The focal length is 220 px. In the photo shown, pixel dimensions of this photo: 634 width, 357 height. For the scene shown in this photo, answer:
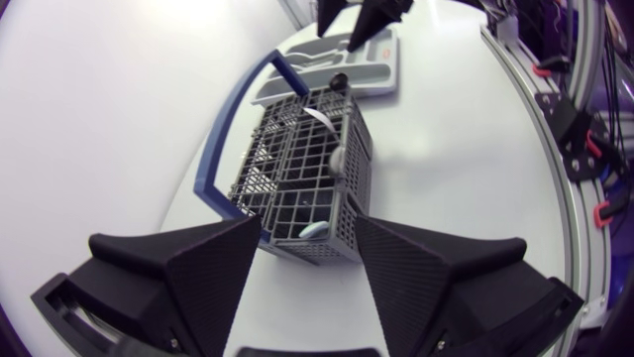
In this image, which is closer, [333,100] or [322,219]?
[322,219]

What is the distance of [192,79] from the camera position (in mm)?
698

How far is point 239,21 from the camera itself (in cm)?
90.3

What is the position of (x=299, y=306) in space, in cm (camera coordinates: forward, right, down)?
(26.1, -1.1, 19.8)

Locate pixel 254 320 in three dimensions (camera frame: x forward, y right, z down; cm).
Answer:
(27.3, -8.1, 24.2)

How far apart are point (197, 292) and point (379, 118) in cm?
39.6

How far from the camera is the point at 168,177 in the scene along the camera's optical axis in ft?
1.99

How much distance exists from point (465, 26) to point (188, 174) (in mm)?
936

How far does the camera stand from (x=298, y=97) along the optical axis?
0.32 meters

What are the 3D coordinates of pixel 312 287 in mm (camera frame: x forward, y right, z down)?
(272, 7, 171)

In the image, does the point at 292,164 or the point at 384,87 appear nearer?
the point at 292,164

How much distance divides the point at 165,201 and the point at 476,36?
99.8 centimetres

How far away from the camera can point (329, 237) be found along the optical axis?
18.1cm

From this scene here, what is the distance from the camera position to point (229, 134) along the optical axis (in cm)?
63.5

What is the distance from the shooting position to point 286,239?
0.20 metres

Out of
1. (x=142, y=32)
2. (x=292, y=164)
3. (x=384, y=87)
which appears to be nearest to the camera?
(x=292, y=164)

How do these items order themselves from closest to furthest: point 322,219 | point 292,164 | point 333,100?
point 322,219 → point 292,164 → point 333,100

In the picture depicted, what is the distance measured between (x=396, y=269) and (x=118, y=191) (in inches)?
26.67

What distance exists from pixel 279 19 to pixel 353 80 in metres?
1.03

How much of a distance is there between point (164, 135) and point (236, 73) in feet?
1.43

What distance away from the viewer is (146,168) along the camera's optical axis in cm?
54.0

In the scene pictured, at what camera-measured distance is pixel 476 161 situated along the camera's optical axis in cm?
25.5

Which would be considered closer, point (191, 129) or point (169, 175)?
point (169, 175)
